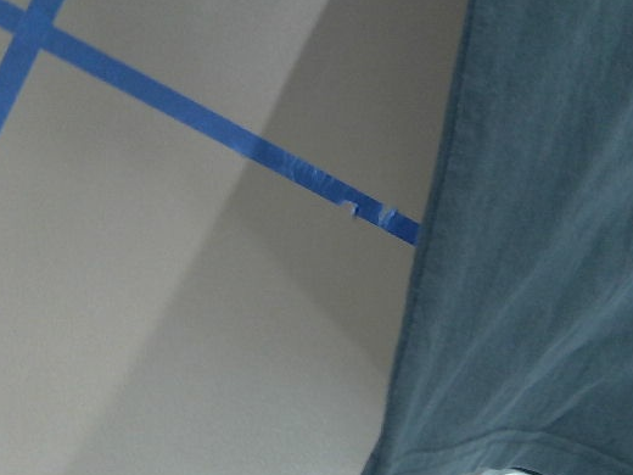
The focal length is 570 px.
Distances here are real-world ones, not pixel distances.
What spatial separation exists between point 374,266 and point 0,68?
171 mm

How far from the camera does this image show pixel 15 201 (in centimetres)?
22.7

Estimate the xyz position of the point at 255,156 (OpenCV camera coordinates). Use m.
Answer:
(-0.026, -0.034, 0.241)

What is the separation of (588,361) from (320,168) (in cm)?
15.4

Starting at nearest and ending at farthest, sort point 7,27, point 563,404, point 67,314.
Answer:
1. point 7,27
2. point 67,314
3. point 563,404

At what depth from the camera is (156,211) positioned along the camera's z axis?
9.39 inches

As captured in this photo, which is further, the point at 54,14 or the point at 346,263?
the point at 346,263

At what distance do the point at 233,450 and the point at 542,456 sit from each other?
0.485 feet

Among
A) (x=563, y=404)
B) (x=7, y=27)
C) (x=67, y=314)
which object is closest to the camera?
(x=7, y=27)

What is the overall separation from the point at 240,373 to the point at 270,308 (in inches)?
1.30

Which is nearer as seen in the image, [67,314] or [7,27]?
[7,27]

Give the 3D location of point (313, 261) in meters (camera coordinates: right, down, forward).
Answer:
(-0.001, 0.011, 0.253)

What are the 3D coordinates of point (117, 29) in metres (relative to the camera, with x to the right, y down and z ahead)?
(-0.078, -0.081, 0.224)

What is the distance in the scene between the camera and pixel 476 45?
0.211 meters

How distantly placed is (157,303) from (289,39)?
12.5 cm

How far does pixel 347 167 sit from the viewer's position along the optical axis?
9.78 inches

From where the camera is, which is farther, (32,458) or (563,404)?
(563,404)

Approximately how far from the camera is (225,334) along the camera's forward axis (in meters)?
0.251

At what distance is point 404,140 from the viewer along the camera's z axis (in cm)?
25.1

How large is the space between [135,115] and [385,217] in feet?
0.375

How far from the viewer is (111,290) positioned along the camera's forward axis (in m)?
0.239

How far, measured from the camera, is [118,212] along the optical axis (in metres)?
0.236

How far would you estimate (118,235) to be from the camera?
237mm
